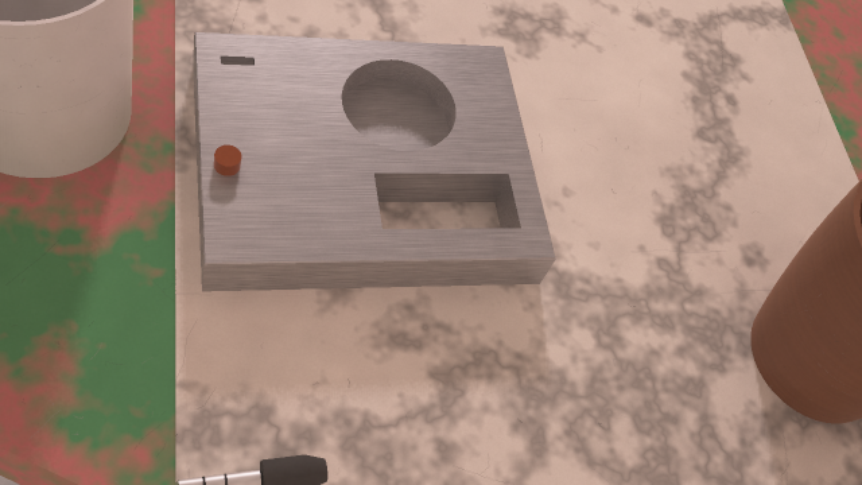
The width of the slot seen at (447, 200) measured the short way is 28 mm.
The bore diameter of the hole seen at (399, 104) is 52 mm.
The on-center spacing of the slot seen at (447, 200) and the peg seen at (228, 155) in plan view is 92 mm.
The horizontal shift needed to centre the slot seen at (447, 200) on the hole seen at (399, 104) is 53 mm.
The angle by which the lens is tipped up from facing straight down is 35 degrees.
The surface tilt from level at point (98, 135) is 88 degrees.
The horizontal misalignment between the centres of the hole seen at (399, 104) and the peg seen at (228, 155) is 84 mm.
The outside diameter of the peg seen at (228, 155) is 11 mm.
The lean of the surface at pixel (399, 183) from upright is 0 degrees.
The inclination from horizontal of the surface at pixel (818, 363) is 83 degrees.
